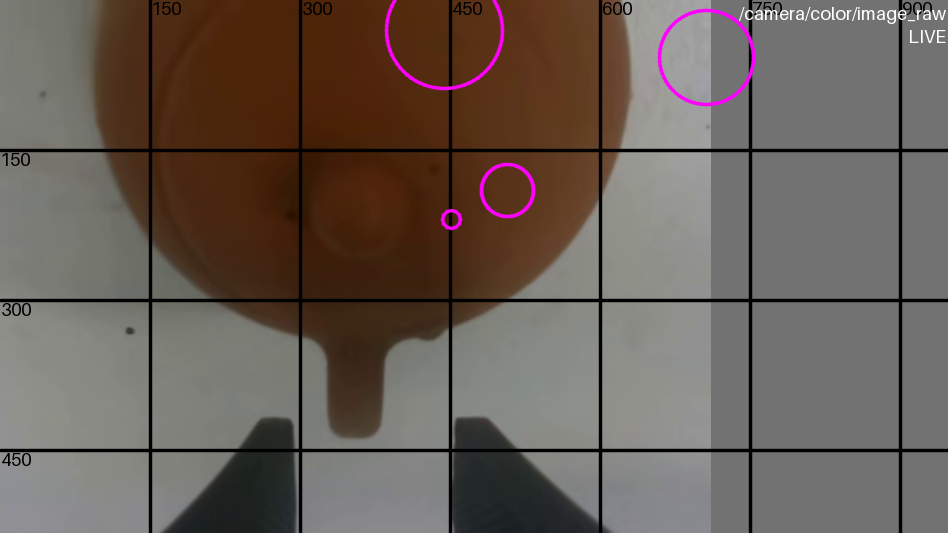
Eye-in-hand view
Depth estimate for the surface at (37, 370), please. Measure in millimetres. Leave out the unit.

218

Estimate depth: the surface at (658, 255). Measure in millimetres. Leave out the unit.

191

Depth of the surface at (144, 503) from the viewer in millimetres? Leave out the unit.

256

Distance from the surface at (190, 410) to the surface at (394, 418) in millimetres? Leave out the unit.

69

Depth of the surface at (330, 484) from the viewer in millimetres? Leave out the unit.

250

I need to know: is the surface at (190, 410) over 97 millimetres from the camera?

Yes.

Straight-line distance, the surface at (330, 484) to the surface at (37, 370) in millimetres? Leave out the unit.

109

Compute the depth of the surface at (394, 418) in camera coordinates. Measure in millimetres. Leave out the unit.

230

